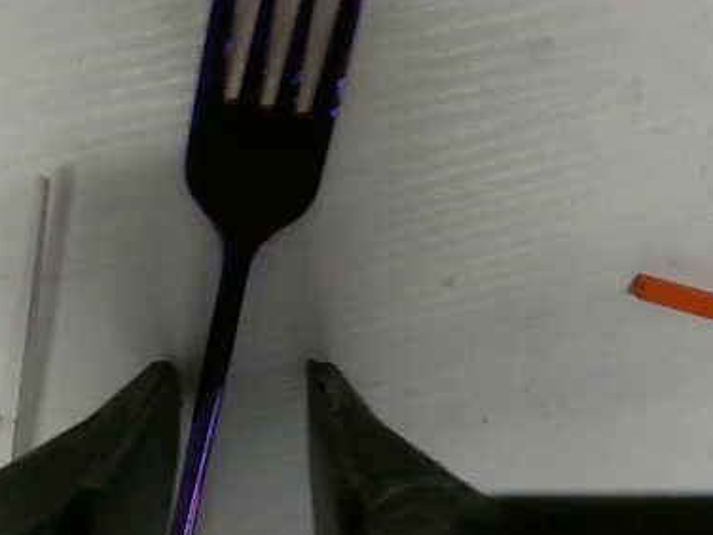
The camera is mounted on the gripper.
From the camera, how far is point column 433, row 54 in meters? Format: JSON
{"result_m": 0.123}

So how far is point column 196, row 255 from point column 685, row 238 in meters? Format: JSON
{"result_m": 0.090}

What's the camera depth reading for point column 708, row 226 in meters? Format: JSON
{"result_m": 0.144}

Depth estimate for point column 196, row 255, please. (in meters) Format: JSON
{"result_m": 0.135}

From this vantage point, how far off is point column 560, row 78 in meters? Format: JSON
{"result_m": 0.128}

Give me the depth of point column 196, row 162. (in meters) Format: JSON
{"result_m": 0.126}

